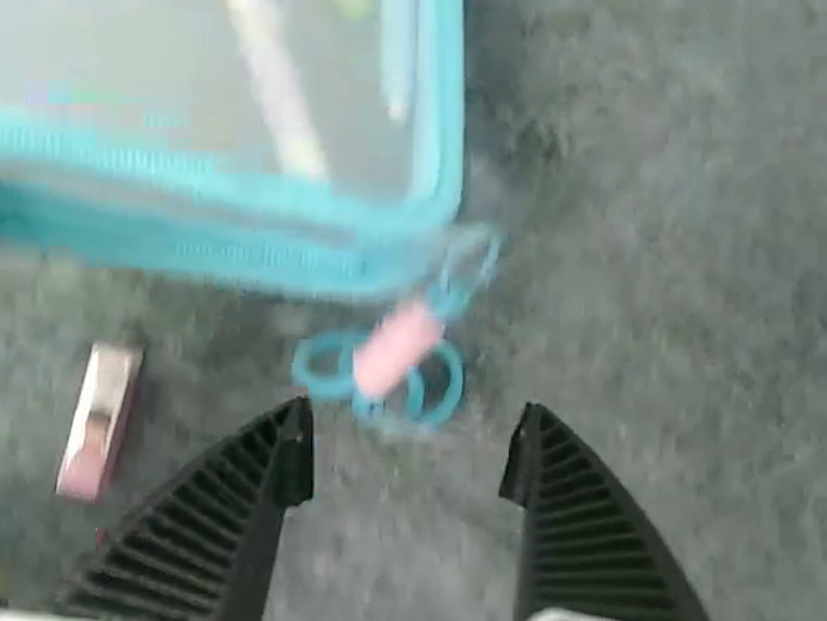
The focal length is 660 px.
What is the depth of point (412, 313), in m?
0.235
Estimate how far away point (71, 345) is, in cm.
26.4
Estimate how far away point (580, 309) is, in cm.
26.1
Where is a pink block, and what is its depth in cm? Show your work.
Pixel: (95, 424)
Endpoints: (80, 498), (119, 345)
Apparent size = √((119 − 80)² + (498 − 345)²) = 158 px
True size ≈ 6.0 cm
Distance from the camera = focal length × true size ÷ apparent size = 660 × 6.0 ÷ 158 = 25.1 cm
